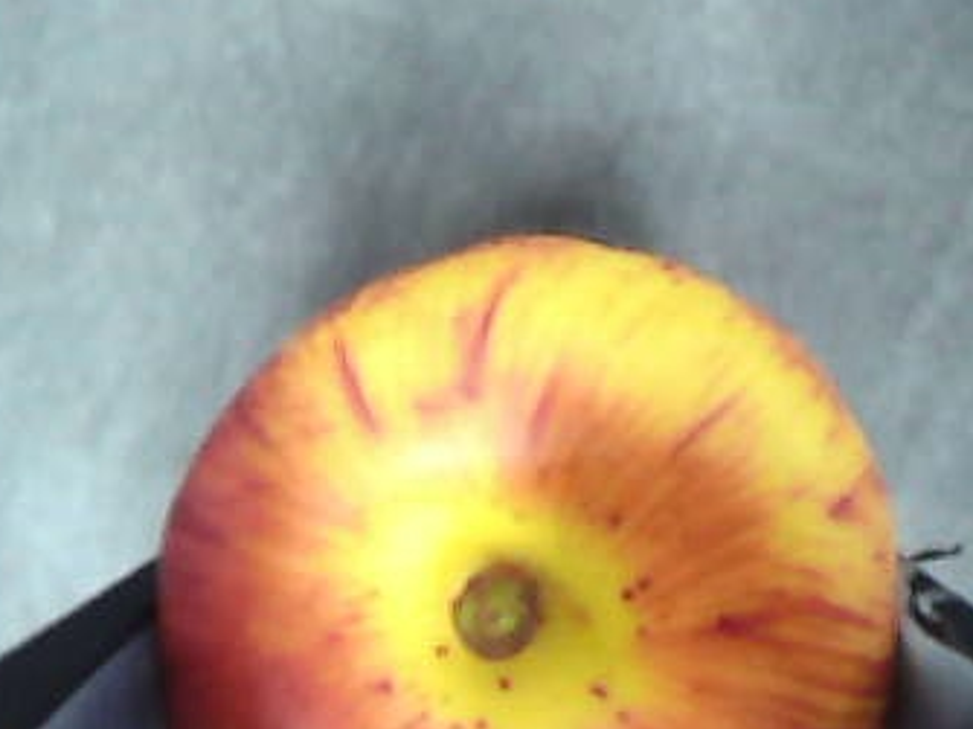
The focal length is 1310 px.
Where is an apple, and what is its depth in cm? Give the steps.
Pixel: (530, 608)
Edges: (162, 657), (895, 574)
Apparent span = √((895 - 162)² + (657 - 574)²) = 738 px
True span ≈ 5.8 cm
Depth = focal length × true span / apparent span = 1310 × 5.8 / 738 = 10.3 cm
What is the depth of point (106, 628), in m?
0.10
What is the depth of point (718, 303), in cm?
11.0
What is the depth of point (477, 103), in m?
0.17
